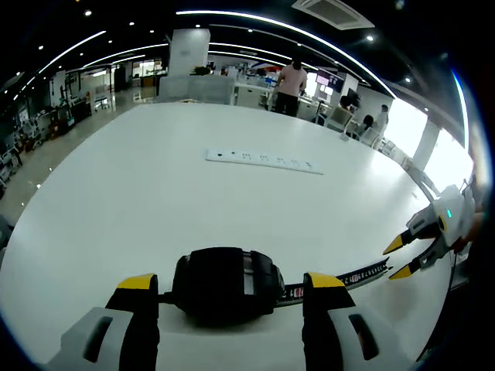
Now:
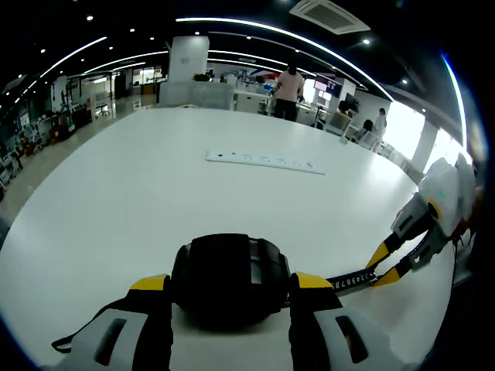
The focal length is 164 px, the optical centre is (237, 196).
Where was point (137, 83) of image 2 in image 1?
[137, 75]
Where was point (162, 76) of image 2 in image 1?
[162, 68]
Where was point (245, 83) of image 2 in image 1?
[246, 76]
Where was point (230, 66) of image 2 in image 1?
[231, 59]
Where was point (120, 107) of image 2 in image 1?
[119, 100]
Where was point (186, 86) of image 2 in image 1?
[185, 80]
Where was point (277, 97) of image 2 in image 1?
[278, 90]
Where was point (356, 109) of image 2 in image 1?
[357, 104]
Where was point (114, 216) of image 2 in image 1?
[115, 219]
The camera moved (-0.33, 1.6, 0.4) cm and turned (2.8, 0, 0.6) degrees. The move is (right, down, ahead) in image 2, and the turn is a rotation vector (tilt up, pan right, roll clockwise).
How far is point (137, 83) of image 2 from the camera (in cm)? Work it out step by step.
Same point in image 1: (137, 75)
Lens distortion: too large to triangulate
Depth by eye ~ 412.1 cm
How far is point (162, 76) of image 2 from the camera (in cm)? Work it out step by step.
Same point in image 1: (162, 68)
Lens distortion: too large to triangulate
Depth by eye ~ 424.2 cm
